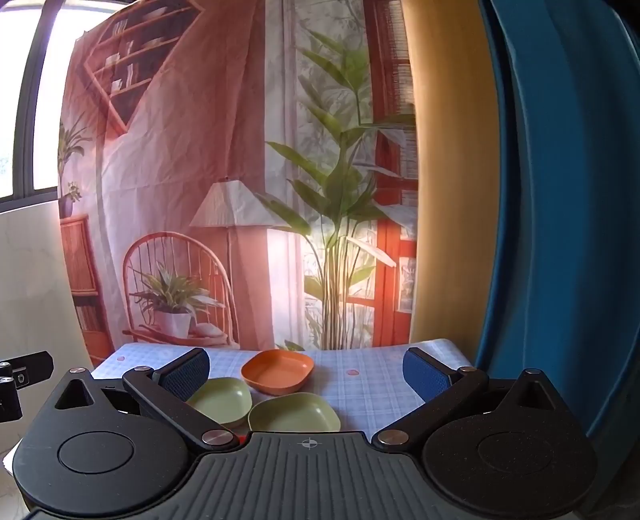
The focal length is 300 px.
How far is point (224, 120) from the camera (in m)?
0.692
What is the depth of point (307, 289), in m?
0.802
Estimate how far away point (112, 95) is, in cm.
69.0
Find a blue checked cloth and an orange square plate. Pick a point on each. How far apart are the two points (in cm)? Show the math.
Blue checked cloth: pixel (363, 385), depth ≈ 60.0 cm
Orange square plate: pixel (276, 373), depth ≈ 66.0 cm
Gap in the image plane ≈ 18.9 cm
Depth gap = 66.0 - 60.0 = 6.0 cm
Straight-line distance = sqrt(gap in the image plane^2 + depth gap^2) = sqrt(18.9^2 + 6.0^2) = 19.8 cm
